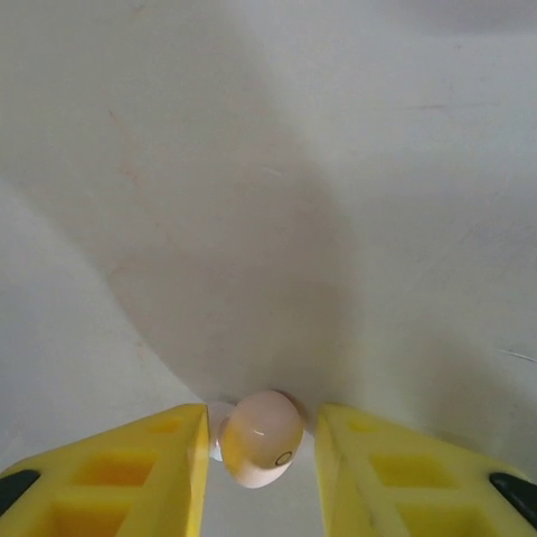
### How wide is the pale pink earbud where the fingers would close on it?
0.8 inches

